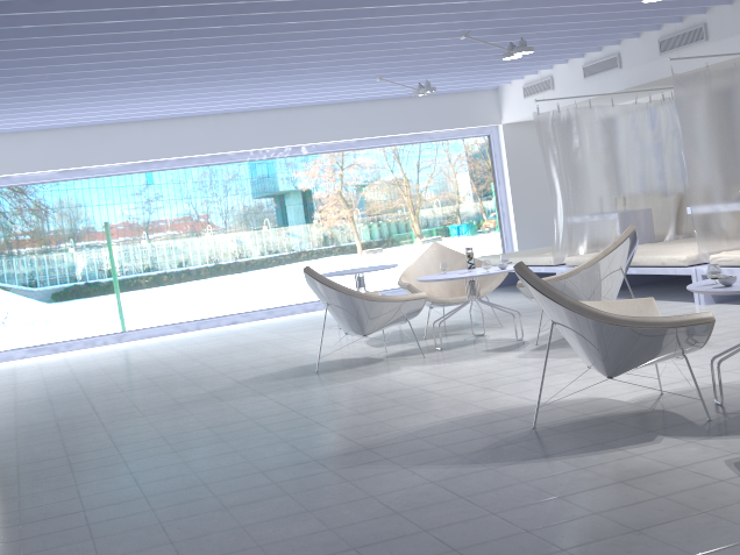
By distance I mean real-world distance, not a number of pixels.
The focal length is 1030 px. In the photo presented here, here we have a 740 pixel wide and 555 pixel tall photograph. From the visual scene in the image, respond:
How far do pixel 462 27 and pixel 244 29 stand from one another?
75.3 inches

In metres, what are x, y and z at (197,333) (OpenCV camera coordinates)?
(-1.94, 0.63, 11.68)

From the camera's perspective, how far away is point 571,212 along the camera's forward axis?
10312mm

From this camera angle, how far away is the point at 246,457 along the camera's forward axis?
4.89 m

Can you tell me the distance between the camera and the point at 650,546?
297 centimetres

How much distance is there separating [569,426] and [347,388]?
7.06 ft

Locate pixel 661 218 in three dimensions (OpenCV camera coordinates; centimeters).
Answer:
(304, -62, 1067)

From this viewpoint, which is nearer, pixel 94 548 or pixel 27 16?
pixel 94 548

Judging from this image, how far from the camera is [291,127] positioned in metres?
12.2

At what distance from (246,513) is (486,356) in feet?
11.0

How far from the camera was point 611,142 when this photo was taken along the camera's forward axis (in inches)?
409

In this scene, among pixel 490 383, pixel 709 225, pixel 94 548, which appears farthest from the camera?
pixel 709 225

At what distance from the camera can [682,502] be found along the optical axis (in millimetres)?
3328

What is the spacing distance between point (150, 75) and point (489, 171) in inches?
281

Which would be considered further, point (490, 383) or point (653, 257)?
point (653, 257)

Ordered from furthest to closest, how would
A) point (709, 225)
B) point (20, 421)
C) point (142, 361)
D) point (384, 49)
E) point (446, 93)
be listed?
point (446, 93) > point (142, 361) > point (384, 49) > point (709, 225) > point (20, 421)

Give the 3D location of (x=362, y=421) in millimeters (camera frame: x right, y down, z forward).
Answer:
(-38, 746, 5362)

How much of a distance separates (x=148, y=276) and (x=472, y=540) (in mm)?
10733

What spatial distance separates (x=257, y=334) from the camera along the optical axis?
10633 millimetres

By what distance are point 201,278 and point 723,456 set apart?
1052cm

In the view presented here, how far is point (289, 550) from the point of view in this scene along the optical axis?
340 centimetres

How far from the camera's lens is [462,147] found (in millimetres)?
14891

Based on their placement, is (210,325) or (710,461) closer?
(710,461)
